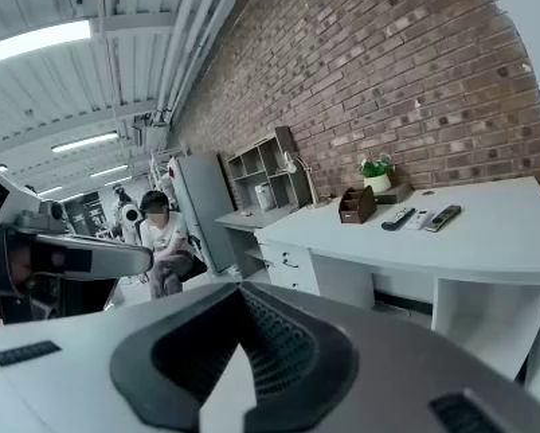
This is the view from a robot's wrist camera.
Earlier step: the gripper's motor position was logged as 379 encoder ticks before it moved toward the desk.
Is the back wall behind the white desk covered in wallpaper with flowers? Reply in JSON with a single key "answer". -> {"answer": "no"}
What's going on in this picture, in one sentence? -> A camera mounted by a dark gripper looks across a room with a brick wall, where a white desk holds remotes, a brown organizer and a potted plant, while a person sits in the background near some robotic equipment.
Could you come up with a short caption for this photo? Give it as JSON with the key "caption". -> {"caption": "A gripper's view of a bright workshop with a tidy white desk"}
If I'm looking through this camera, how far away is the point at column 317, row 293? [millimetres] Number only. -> 988
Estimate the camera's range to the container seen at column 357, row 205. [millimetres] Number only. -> 817
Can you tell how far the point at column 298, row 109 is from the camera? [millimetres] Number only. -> 1287
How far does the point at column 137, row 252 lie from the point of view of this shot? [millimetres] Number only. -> 156
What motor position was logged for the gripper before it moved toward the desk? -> The logged motor position was 379 encoder ticks.
